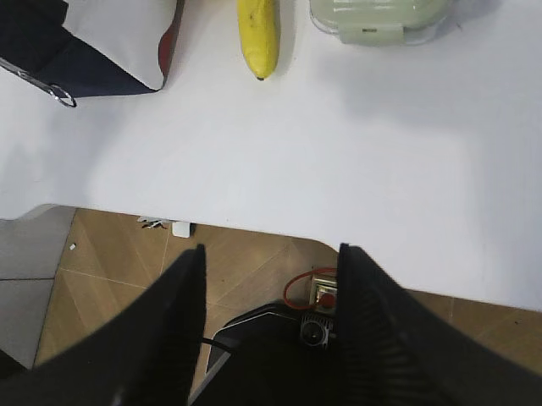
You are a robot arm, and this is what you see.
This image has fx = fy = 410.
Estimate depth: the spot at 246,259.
Roughly 122.1 cm
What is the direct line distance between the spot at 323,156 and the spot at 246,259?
Roughly 91.7 cm
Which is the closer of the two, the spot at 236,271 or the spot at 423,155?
The spot at 423,155
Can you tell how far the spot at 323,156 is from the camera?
Roughly 34.4 cm
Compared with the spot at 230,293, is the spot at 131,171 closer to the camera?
Yes
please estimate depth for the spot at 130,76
Roughly 39.0 cm
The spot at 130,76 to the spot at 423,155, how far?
Roughly 26.9 cm
